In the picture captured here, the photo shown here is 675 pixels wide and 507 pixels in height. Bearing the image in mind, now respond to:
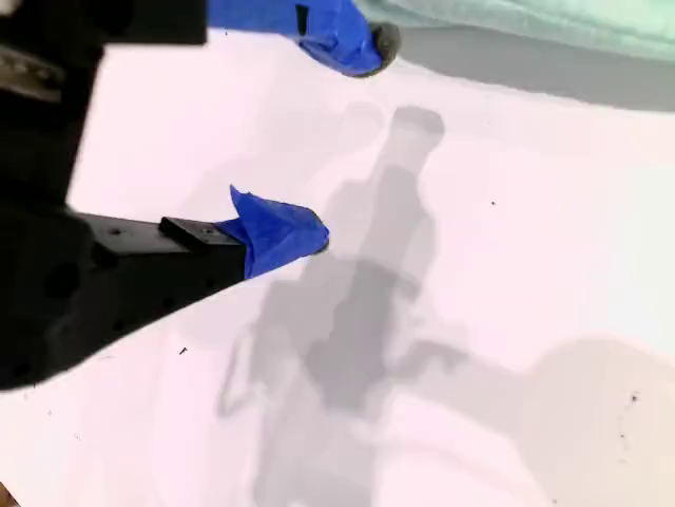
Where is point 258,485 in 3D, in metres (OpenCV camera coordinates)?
(-0.032, 0.088, 0.161)

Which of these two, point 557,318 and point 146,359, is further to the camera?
point 146,359

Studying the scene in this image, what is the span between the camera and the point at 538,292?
117 millimetres

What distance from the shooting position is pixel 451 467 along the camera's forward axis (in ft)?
0.41

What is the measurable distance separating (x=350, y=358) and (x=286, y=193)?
0.215 feet

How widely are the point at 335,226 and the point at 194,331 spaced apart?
8.2 centimetres

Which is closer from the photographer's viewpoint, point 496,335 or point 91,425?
point 496,335

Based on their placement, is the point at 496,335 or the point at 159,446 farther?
the point at 159,446

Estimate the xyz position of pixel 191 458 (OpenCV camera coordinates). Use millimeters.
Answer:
(-64, 86, 177)

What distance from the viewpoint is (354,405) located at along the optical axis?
0.476 ft

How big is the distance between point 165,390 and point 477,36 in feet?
0.61

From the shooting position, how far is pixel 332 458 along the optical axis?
5.77 inches

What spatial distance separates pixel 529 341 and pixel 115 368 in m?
0.19

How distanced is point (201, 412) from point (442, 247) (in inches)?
4.83

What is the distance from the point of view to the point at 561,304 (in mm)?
114

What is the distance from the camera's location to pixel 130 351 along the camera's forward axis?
0.20m

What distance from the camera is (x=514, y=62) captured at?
0.12m

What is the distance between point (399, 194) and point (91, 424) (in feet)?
0.64

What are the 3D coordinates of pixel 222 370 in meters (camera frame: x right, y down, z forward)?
(-0.050, 0.046, 0.174)

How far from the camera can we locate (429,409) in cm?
13.1

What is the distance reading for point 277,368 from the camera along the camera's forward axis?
0.534 feet
